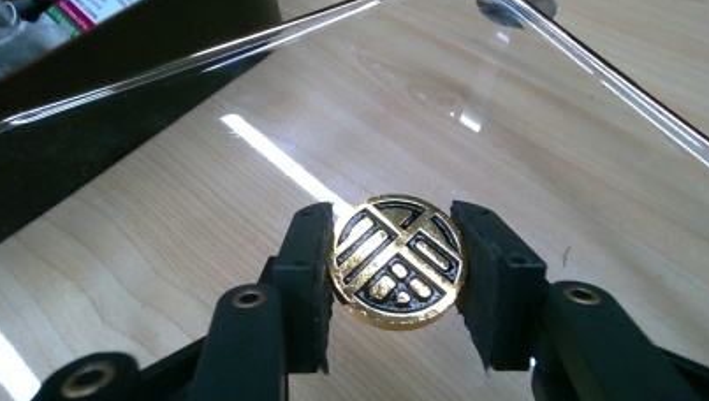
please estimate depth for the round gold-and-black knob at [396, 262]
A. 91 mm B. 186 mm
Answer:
A.
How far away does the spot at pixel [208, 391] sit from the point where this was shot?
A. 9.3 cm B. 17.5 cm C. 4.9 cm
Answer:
C.
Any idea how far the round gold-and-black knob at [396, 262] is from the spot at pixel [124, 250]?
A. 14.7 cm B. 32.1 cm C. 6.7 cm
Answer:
A.
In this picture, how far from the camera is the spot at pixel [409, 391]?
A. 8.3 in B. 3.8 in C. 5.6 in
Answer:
C.
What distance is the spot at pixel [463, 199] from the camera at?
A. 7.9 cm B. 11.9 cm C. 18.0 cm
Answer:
C.
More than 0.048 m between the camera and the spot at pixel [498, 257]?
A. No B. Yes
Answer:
B.
